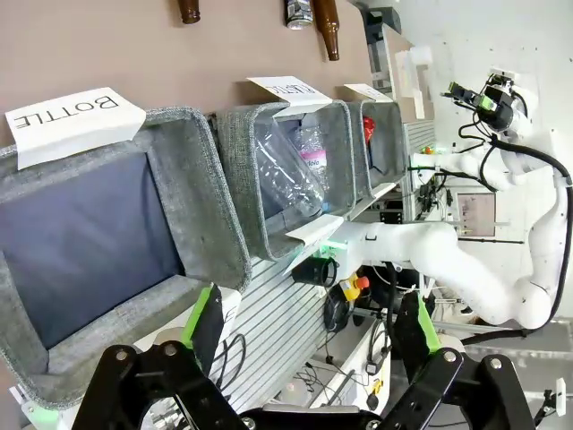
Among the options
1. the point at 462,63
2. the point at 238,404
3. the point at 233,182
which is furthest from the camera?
the point at 462,63

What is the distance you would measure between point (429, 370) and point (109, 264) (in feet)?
1.184

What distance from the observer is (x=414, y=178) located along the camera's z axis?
5.956 feet

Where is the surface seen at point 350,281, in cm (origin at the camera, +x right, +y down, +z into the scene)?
(21.1, 20.4, 104.5)

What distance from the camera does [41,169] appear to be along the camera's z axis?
26.7 cm

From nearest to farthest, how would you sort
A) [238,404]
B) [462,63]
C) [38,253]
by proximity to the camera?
[38,253]
[238,404]
[462,63]

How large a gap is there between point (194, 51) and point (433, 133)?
2.435 m

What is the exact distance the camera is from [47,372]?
0.244m

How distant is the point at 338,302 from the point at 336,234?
25.7 cm

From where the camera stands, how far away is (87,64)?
0.299 meters

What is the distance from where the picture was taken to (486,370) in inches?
3.21

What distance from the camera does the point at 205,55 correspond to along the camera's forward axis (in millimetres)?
440

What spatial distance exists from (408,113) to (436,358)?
6.455 ft

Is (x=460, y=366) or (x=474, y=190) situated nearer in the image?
(x=460, y=366)

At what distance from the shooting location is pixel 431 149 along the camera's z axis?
6.706 feet

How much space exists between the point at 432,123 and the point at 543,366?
2.704 meters

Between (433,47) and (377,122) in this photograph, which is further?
(433,47)

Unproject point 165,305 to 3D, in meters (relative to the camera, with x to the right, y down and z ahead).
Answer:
(-0.149, 0.106, 0.371)

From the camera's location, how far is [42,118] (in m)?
0.230

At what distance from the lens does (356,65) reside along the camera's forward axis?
0.850m

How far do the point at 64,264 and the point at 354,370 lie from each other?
3.158ft

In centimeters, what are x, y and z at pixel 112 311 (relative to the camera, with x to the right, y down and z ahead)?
(-20.8, 10.9, 33.9)

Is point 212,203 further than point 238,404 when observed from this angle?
No
